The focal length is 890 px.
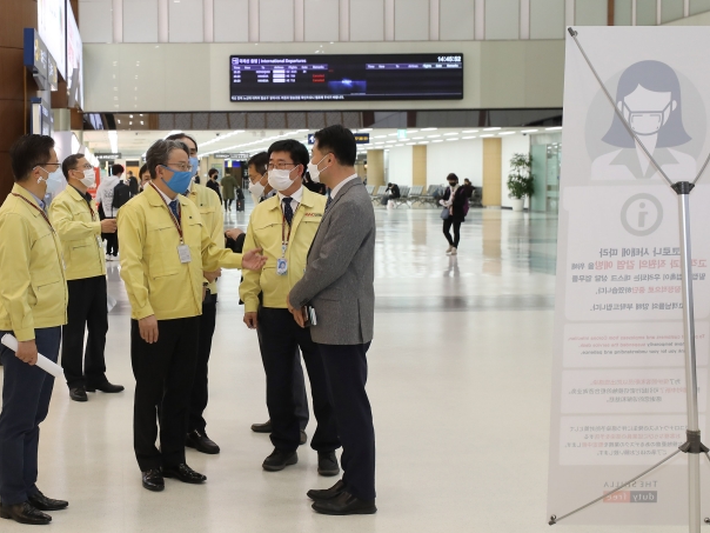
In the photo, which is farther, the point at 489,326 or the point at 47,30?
the point at 47,30

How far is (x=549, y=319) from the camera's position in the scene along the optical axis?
30.3 feet

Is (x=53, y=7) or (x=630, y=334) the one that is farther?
(x=53, y=7)

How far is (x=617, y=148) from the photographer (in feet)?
10.5

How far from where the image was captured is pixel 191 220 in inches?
168

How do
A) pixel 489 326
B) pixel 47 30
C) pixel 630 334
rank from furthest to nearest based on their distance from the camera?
pixel 47 30, pixel 489 326, pixel 630 334

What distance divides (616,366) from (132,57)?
726 inches

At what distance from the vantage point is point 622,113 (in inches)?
126

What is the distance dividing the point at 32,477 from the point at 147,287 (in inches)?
38.2

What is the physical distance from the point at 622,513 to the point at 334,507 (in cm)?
121

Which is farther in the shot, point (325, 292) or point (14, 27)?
point (14, 27)

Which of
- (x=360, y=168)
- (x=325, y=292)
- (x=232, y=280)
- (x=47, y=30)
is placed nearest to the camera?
(x=325, y=292)

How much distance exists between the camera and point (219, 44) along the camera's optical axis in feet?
66.1

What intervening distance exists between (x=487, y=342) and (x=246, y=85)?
13483 millimetres

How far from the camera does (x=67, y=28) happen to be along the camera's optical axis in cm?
1409

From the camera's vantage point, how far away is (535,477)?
4.35m

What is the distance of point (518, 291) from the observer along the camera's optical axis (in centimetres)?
1144

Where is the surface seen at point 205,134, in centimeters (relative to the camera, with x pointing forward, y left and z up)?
(2520, 425, 373)

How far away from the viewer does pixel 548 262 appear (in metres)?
15.0

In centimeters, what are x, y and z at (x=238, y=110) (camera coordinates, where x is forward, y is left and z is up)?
(2007, 264, 353)

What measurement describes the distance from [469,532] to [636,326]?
3.68 ft

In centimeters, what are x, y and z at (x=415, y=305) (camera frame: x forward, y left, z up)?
(1028, -70, -45)

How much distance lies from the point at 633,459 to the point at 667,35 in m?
1.55
